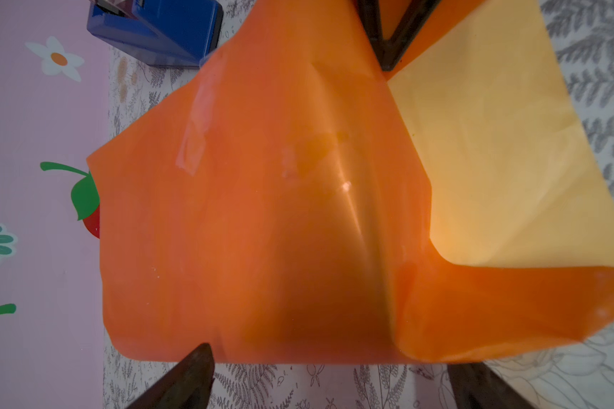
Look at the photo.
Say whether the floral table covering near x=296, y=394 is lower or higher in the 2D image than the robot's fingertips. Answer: The floral table covering near x=296, y=394 is lower in the 2D image.
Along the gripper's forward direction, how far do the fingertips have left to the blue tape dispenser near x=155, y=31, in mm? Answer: That'd be 202 millimeters.
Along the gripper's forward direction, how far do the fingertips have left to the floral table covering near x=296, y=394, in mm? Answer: That'd be 40 millimeters.
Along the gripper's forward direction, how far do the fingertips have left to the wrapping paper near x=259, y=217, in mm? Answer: That'd be 25 millimeters.
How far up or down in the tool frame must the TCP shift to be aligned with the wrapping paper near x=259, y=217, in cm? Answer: The up/down move of the end effector in its own frame that lines it up with the wrapping paper near x=259, y=217 is 4.4 centimeters up.
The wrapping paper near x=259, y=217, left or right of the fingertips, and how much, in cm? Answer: 3.1 centimeters left.
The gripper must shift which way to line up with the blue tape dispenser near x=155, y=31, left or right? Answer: Left, I think.
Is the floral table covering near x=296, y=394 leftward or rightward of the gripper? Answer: Left, as far as I can tell.
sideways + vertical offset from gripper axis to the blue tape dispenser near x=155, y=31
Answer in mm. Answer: In the end effector's frame, pointing the fingers straight at the blue tape dispenser near x=155, y=31 calls for a shift of 162 millimeters left and 130 millimeters up.
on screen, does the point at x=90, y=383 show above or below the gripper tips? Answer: The point at x=90, y=383 appears below the gripper tips in the photo.
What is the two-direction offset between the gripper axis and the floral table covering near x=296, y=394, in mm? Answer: The gripper should go 28 millimeters left and 102 millimeters down.
